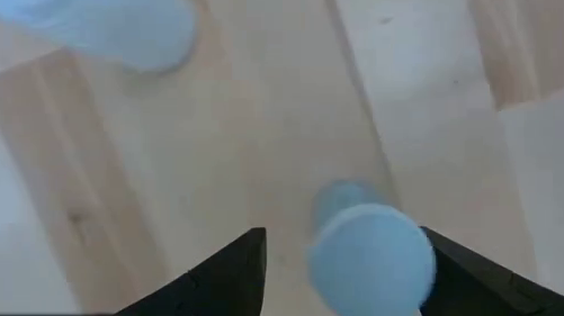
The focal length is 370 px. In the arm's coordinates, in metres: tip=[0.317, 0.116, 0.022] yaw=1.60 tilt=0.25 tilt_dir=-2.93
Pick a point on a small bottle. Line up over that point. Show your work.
Small bottle: at (122, 17)
Going straight down, the gripper lands at: (339, 243)
Error right in the picture: about -0.061 m
Error up in the picture: about 0.064 m
Picture right, in the arm's axes = (cos(yaw), sin(yaw)) = (cos(1.60), sin(1.60)) = (-0.029, 1.000)
Picture up, in the arm's axes = (-sin(yaw), cos(yaw)) = (-1.000, -0.029)
Move = error right * picture right + error up * picture up = -0.061 * (-0.029, 1.000) + 0.064 * (-1.000, -0.029) = (-0.062, -0.063) m
Goal = tip + move = (0.317, 0.116) + (-0.062, -0.063) = (0.255, 0.053) m
Length of the move = sqrt((-0.062)^2 + (-0.063)^2) = 0.088 m
Lined up before moving (within 0.02 m)? 0.088 >= 0.02, so no
